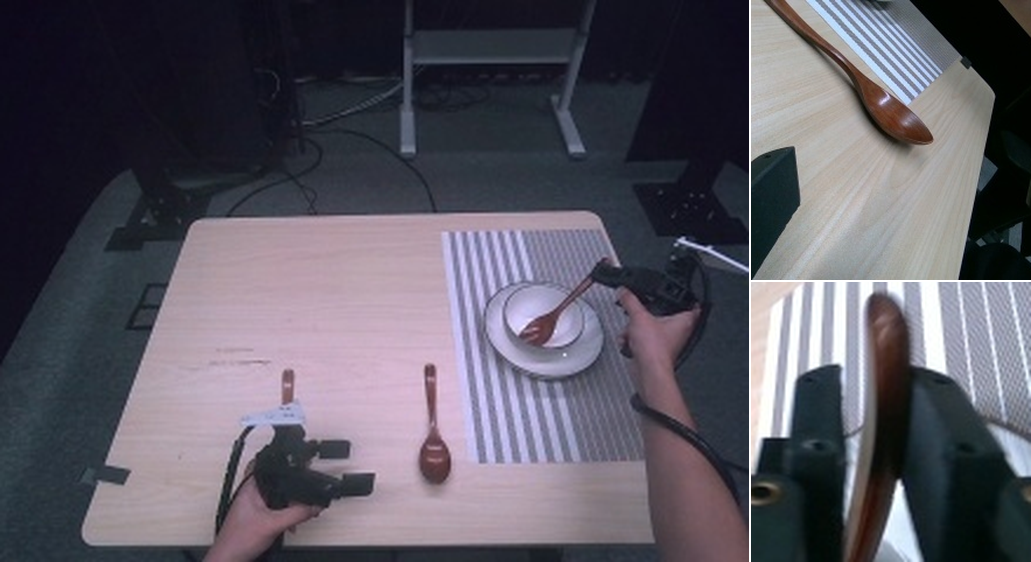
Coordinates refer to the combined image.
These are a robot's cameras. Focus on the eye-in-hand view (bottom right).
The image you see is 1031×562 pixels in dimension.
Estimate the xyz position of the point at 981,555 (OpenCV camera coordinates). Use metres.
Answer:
(0.013, 0.019, 0.082)

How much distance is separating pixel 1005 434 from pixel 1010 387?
5.0 centimetres

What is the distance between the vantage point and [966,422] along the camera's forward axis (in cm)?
8.6

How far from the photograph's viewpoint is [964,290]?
258mm

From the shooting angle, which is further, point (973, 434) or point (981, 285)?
point (981, 285)

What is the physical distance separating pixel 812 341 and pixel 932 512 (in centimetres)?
26.6

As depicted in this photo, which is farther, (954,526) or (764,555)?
(954,526)

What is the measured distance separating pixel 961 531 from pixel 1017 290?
0.178m

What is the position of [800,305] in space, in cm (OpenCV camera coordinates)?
(-6.3, -8.2, 36.3)

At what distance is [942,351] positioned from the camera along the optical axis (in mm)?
256

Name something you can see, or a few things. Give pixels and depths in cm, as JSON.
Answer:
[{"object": "handle", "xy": [886, 382], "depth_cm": 9.4}]

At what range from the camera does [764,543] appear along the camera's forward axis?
6.1cm

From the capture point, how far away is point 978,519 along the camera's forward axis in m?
0.080

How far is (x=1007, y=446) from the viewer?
0.592ft

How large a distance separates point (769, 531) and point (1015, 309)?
194 millimetres

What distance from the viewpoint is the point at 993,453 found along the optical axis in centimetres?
7.8

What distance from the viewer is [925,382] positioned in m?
0.097

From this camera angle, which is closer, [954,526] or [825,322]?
[954,526]
